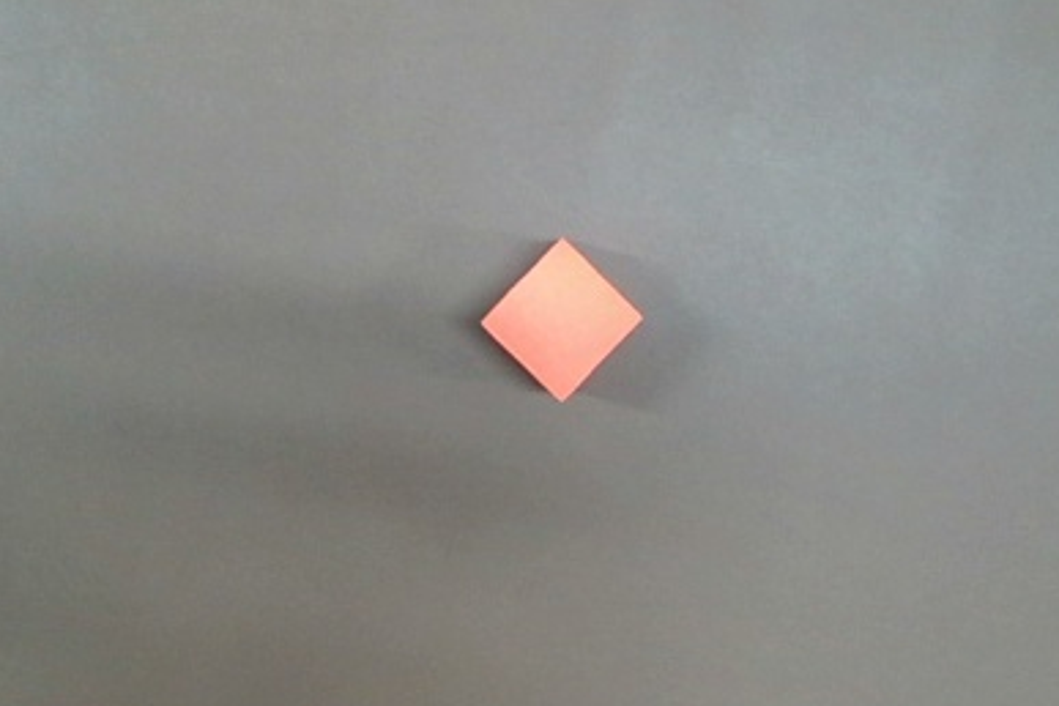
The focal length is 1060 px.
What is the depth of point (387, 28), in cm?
59.0
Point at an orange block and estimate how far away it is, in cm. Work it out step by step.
Position in the image: (562, 318)
Opposite edges: (522, 362), (603, 277)
Apparent span = √((603 − 522)² + (362 − 277)²) = 117 px
True span ≈ 6.0 cm
Depth = focal length × true span ÷ apparent span = 1060 × 6.0 ÷ 117 = 54.4 cm
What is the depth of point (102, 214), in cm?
61.2
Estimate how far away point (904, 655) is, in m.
0.622
